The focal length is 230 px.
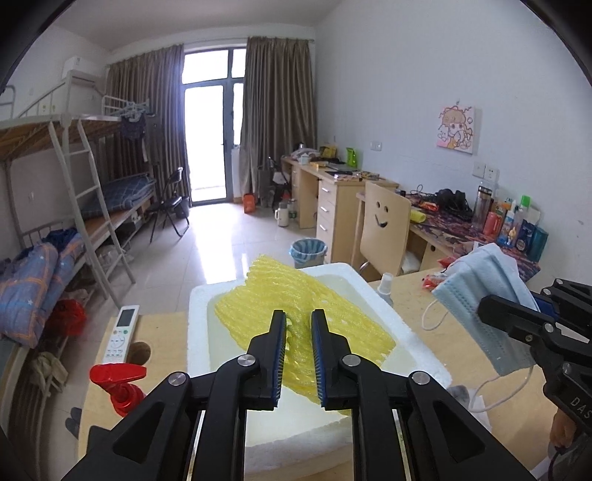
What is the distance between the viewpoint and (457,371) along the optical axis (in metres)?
0.272

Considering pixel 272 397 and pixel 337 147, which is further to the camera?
pixel 337 147

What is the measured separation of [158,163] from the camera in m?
2.654

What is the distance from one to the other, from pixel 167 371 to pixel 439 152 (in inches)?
65.10

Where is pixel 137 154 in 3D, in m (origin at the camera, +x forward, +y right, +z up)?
(2.502, -2.371, 1.538)

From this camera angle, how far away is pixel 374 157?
1.875 metres

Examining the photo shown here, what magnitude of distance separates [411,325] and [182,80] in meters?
3.895

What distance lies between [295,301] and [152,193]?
134.29 inches

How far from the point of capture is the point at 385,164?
5.715ft

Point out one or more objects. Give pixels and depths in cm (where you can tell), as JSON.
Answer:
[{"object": "mask", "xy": [485, 289], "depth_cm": 8.9}, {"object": "yellow foam net", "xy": [318, 303]}, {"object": "white foam box", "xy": [199, 315], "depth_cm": 17.7}, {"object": "white remote", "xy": [121, 333], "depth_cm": 29.8}, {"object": "red spray bottle", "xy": [118, 385]}]

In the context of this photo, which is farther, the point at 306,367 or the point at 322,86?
the point at 322,86

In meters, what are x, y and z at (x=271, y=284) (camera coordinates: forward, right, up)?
(0.136, -0.016, -0.016)

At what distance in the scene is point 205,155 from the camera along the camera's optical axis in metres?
3.038

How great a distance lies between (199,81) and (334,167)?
8.453ft

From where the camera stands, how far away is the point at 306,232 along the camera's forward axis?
2489 mm

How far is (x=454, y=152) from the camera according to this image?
1.030m

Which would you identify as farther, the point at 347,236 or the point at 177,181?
the point at 177,181

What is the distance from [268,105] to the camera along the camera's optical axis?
274.8 centimetres
